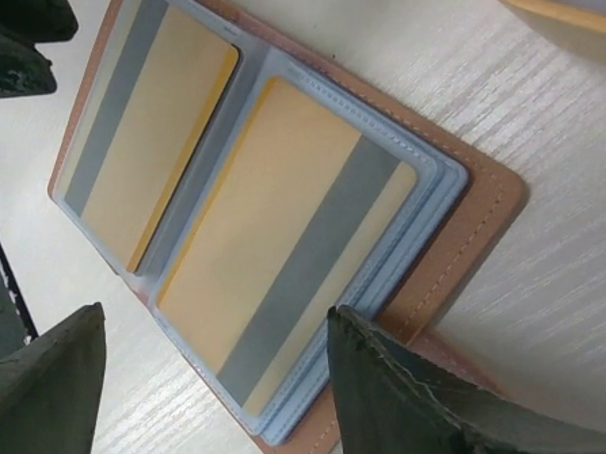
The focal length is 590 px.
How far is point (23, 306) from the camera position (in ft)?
0.86

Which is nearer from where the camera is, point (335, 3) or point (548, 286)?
point (548, 286)

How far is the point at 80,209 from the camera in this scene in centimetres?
21.5

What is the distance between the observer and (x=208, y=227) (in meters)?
0.18

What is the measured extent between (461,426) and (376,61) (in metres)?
0.11

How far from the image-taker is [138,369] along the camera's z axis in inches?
8.41

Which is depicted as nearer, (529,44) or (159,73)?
(529,44)

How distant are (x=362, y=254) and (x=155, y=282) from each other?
0.261ft

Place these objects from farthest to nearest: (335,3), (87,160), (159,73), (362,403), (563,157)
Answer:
(87,160)
(159,73)
(335,3)
(563,157)
(362,403)

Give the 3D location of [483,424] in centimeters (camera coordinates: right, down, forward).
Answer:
(2.3, 2.5, 7.8)

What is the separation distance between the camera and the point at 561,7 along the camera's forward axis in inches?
3.74

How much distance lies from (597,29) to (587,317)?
65 millimetres

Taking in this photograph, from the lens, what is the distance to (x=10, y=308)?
0.27 m

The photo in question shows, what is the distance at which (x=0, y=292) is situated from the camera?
0.27m

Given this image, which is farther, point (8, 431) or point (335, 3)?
point (335, 3)

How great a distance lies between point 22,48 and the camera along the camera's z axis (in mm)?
132

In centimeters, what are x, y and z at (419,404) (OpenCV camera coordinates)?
(1.6, 2.6, 8.6)

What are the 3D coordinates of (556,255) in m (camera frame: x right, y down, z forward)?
(0.054, 0.006, 0.136)

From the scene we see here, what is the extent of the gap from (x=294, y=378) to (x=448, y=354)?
0.137 ft

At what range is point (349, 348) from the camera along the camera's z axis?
0.410 feet

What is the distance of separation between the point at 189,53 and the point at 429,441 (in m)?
0.14

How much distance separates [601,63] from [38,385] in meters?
0.12

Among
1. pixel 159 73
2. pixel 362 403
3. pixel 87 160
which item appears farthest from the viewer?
pixel 87 160
